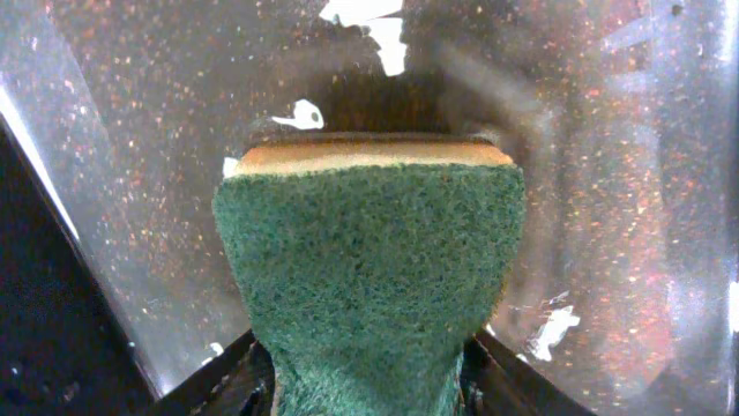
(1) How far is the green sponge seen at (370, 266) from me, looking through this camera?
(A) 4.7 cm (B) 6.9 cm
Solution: (B)
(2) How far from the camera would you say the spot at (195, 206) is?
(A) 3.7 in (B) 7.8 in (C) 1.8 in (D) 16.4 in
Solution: (A)
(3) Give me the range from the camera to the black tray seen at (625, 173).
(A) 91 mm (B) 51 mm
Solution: (A)
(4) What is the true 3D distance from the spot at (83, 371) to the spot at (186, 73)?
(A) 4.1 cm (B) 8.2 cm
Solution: (B)
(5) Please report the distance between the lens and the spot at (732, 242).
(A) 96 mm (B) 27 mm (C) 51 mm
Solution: (A)
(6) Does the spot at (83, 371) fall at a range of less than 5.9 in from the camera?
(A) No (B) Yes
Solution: (B)
